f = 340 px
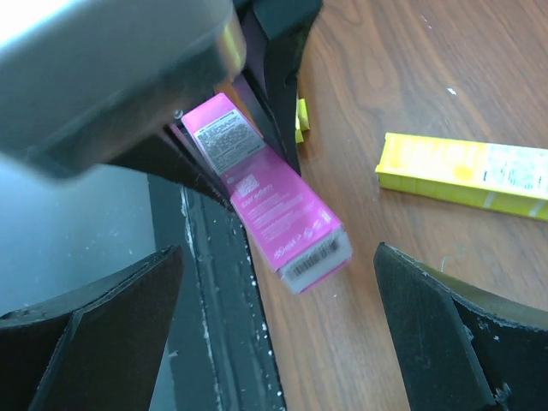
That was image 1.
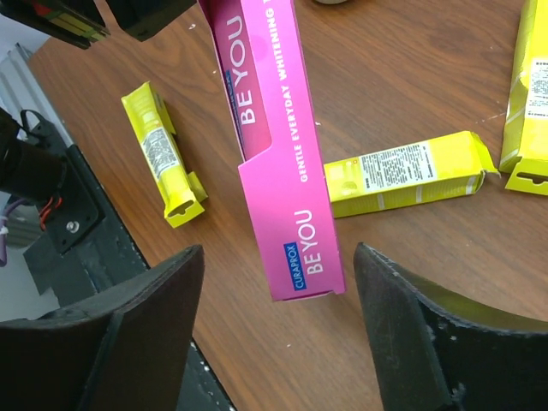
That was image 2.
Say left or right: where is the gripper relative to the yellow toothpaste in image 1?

left

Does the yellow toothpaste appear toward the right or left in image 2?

left

